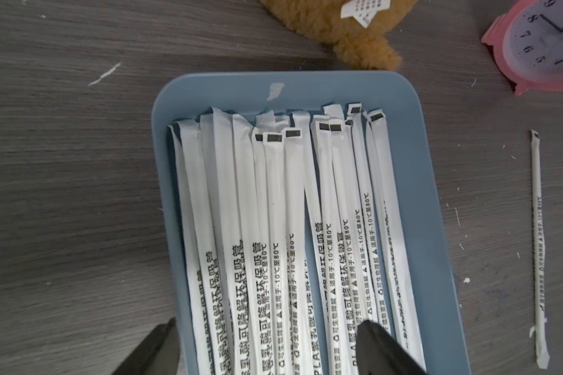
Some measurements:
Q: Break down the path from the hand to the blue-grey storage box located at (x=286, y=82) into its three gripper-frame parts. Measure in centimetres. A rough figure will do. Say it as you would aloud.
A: two centimetres right; seven centimetres up; twelve centimetres forward
